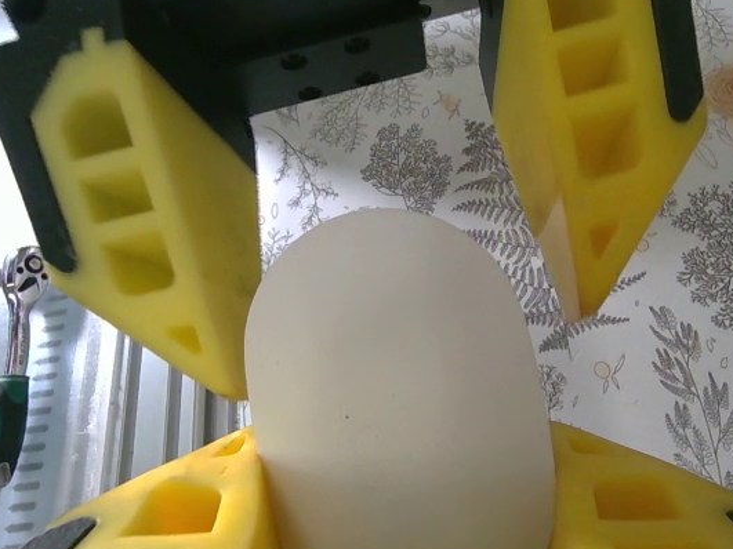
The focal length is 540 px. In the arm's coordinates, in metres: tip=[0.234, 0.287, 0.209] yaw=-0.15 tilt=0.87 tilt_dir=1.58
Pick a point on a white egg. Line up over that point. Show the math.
White egg: at (401, 418)
Spot straight below the gripper: (409, 454)
Offset right in the image ~ 0.004 m
Offset up in the image ~ 0.003 m
Image right, in the arm's axes = (cos(yaw), sin(yaw)) = (cos(-0.15), sin(-0.15)) = (0.989, -0.149)
Image up, in the arm's axes = (-sin(yaw), cos(yaw)) = (0.149, 0.989)
Move = offset right * image right + offset up * image up = 0.004 * (0.989, -0.149) + 0.003 * (0.149, 0.989) = (0.004, 0.002) m
Target = tip + move = (0.234, 0.287) + (0.004, 0.002) = (0.238, 0.289) m
Length of the move = sqrt(0.004**2 + 0.002**2) = 0.004 m
Lined up already (within 0.02 m)? 0.004 < 0.02, so yes
